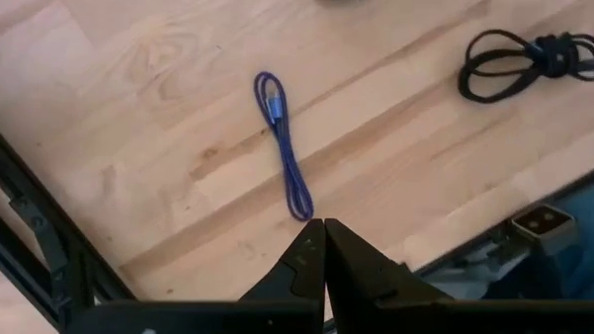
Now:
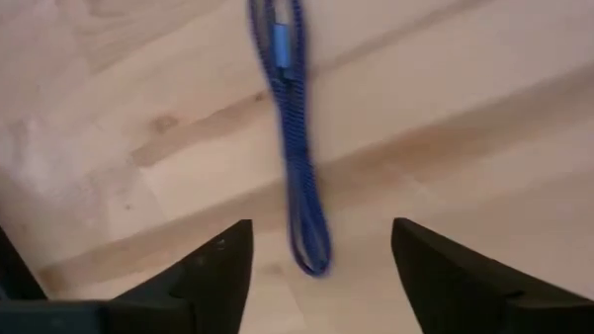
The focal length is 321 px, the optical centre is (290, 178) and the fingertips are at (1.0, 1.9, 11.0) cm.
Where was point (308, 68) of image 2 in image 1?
[288, 115]
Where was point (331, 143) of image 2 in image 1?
[303, 150]
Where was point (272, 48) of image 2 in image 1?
[270, 108]
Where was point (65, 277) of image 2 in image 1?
[140, 267]
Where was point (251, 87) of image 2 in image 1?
[258, 127]
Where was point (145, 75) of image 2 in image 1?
[196, 128]
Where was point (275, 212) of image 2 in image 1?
[278, 192]
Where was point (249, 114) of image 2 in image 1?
[257, 141]
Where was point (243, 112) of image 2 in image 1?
[254, 141]
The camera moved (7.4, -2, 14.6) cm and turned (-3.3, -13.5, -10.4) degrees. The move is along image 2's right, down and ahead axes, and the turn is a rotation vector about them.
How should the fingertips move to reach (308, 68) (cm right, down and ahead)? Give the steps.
In image 1: (288, 115)
Lens distortion: small
Without the rotation = (288, 115) rotated by (3.3, 13.5, 10.4) degrees = (379, 101)
Disparity in x = 379 - 308 = 71 px
Pixels from centre = 379 - 290 = 89 px
Depth = (focal length * move right - pixels from centre * move ahead) / disparity = (321 * 7.4 - 89 * 14.6) / 71 = (2375.4 - 1299.4) / 71 = 1076 / 71 = 15.2 cm
Right of the camera = (x - centre x) * depth / focal length = (308 - 290) * 15.2 / 321 = 0.9 cm
Down from the camera = (y - centre y) * depth / focal length = (68 - 178) * 15.2 / 321 = -5.2 cm
Offset = (right, down, depth) - fingertips = (0.9, -5.2, 15.2) - (1.0, 1.9, 11.0) = (-0.1, -7.1, 4.2) cm
Would the fingertips close on that exact spot? no
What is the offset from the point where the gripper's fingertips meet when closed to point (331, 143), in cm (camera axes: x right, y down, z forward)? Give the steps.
In image 1: (303, 150)
Lens distortion: small
Without the rotation = (303, 150) rotated by (3.3, 13.5, 10.4) degrees = (388, 140)
Disparity in x = 388 - 331 = 57 px
Pixels from centre = 388 - 290 = 98 px
Depth = (focal length * move right - pixels from centre * move ahead) / disparity = (321 * 7.4 - 98 * 14.6) / 57 = (2375.4 - 1430.8) / 57 = 944.6 / 57 = 16.6 cm
Right of the camera = (x - centre x) * depth / focal length = (331 - 290) * 16.6 / 321 = 2.1 cm
Down from the camera = (y - centre y) * depth / focal length = (143 - 178) * 16.6 / 321 = -1.8 cm
Offset = (right, down, depth) - fingertips = (2.1, -1.8, 16.6) - (1.0, 1.9, 11.0) = (1.1, -3.7, 5.6) cm
Would the fingertips close on that exact spot? no
